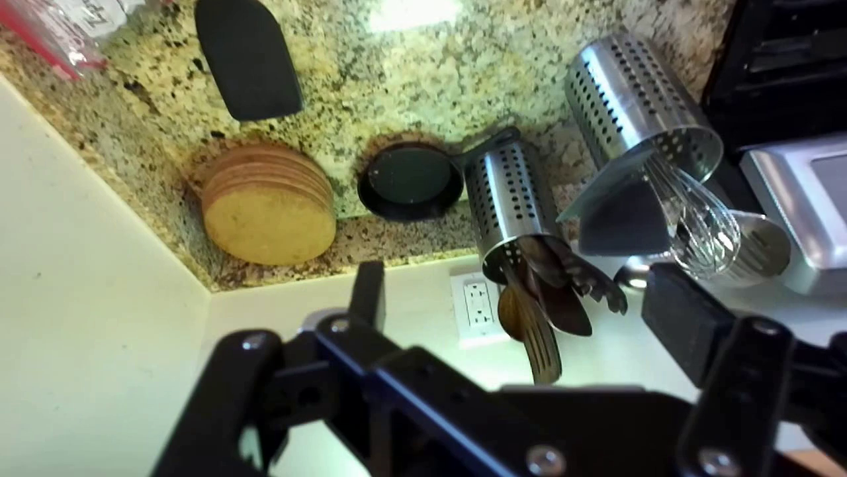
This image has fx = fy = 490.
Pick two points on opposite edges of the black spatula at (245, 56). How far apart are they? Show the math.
Actual span ≈ 9.7 cm
Edge pixels: (210, 69), (285, 43)
Span in the image = √((285 − 210)² + (69 − 43)²) = 79 px
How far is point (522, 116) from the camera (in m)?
0.673
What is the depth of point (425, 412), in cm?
8.2
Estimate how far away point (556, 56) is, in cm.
60.2
